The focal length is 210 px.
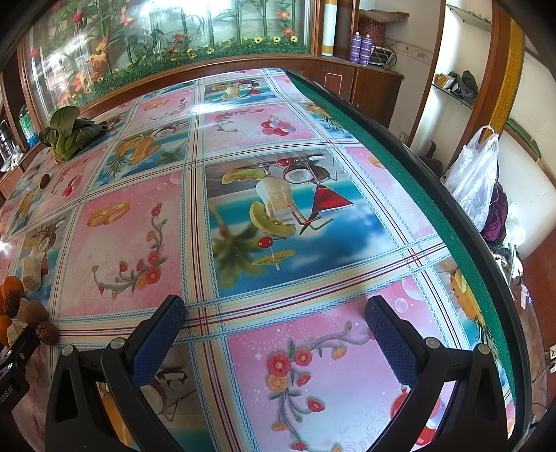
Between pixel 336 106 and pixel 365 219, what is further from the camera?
pixel 336 106

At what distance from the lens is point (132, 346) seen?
6.0cm

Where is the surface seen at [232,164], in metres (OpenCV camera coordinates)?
(-0.040, -0.066, 0.189)

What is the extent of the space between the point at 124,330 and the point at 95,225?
0.362 ft

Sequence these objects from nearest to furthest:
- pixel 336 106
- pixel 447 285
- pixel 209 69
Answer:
pixel 447 285
pixel 336 106
pixel 209 69

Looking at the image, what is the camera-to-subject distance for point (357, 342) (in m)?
0.10

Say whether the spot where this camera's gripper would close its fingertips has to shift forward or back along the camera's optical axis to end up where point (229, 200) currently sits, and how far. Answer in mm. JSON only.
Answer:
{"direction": "forward", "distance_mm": 32}

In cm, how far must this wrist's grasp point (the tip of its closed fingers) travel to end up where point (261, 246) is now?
3.2

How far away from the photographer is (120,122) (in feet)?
0.97

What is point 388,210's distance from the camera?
158 millimetres

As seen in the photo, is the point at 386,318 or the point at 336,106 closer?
the point at 386,318

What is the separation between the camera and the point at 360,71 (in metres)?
0.90

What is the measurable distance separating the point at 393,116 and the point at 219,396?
5.599ft

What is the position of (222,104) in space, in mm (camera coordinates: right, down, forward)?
(-88, -216, 298)

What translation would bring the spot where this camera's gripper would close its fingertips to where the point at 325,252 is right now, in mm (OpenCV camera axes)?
(31, -25, 5)

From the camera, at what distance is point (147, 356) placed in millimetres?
64

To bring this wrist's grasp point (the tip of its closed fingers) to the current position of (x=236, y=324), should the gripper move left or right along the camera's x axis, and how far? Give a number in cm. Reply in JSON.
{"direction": "left", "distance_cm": 2.2}

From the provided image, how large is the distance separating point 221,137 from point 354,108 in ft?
0.66

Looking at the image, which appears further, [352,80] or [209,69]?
[352,80]

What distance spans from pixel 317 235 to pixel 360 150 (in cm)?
13.3

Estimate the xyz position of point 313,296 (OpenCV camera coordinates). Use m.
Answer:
(0.022, 0.035, 0.117)

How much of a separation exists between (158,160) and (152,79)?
1.05m

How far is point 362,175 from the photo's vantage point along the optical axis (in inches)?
7.19

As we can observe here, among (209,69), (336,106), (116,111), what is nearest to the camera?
(336,106)

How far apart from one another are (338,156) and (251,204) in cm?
10.7

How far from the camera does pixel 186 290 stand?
0.386 ft

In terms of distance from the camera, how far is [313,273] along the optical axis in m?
0.12
